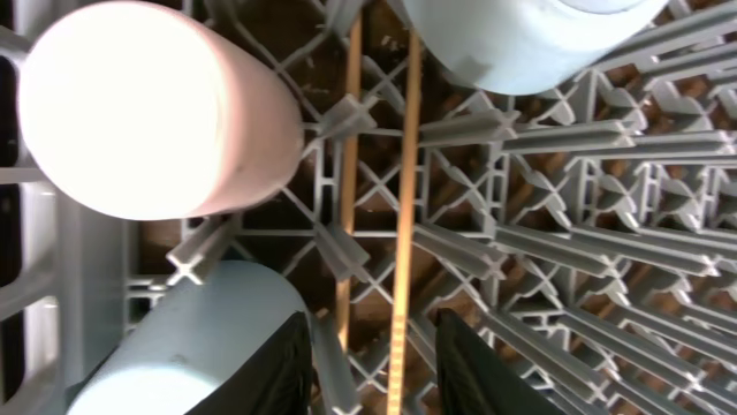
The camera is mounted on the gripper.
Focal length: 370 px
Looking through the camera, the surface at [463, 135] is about 16 centimetres away.
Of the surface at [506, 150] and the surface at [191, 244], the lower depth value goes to the surface at [191, 244].
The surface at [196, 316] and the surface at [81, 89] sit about 8 centimetres from each other.
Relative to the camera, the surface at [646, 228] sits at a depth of 24 centimetres.
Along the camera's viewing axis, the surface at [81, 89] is 9 centimetres out.
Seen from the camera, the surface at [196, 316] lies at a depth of 13 centimetres.
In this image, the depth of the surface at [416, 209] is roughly 21 centimetres.
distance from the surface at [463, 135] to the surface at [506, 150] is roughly 7 centimetres
